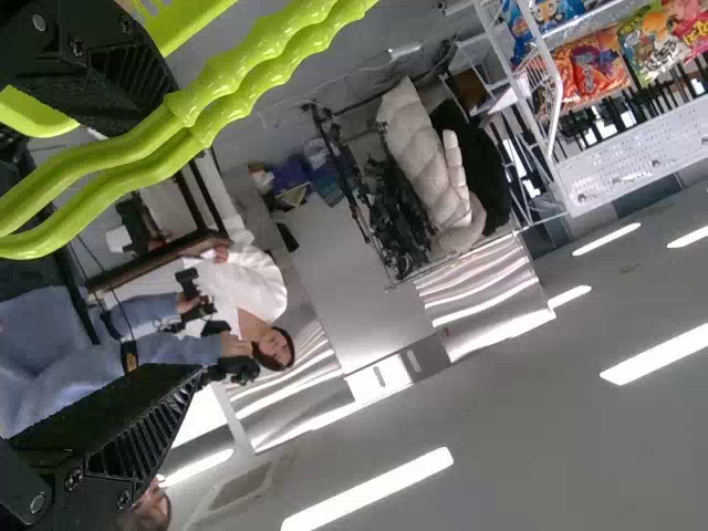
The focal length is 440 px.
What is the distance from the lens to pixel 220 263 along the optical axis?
199.1cm

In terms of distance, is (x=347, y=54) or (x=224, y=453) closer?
(x=347, y=54)

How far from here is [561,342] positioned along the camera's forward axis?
13.119ft

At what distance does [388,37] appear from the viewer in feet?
9.340

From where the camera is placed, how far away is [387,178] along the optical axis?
10.356 ft

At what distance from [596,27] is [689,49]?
350mm

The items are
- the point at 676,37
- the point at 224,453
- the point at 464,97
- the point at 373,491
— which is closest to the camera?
the point at 676,37

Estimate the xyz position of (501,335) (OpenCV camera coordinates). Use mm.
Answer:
(1320, 662, 3855)

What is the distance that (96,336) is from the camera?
117.6cm

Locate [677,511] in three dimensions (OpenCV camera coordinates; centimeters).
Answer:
(129.3, 99.9, 171.9)

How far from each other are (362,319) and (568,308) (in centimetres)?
233.6

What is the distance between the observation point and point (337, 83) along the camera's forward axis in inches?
123.95

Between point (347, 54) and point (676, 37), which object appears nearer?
point (676, 37)

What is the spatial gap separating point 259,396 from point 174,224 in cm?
219.8

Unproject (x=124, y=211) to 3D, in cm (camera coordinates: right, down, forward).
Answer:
(-189.1, -41.0, 357.4)

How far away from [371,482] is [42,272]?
251.0 cm

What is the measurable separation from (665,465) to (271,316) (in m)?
2.004

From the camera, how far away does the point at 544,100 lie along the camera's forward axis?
144.6 centimetres

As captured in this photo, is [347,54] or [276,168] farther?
[276,168]

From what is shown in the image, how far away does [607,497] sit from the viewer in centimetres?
194.7

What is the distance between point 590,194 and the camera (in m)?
1.473

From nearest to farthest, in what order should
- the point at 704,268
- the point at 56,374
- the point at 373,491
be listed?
the point at 56,374
the point at 373,491
the point at 704,268

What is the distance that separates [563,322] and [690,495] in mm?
2823
